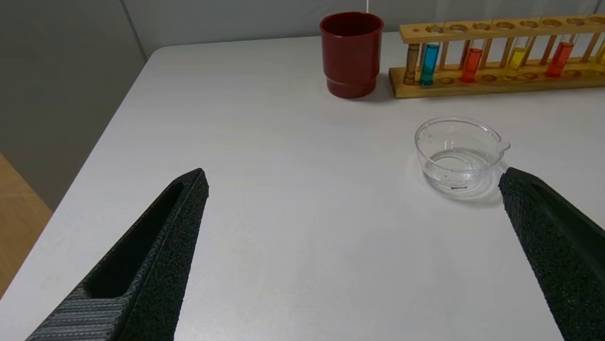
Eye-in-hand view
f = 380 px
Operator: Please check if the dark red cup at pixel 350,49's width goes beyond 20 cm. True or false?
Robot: False.
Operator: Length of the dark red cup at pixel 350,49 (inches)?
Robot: 4.5 in.
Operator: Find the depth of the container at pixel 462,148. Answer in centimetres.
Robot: 43.1 cm.
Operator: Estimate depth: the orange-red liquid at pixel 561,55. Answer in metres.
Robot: 0.489 m.
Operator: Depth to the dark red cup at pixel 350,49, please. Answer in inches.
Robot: 18.5 in.
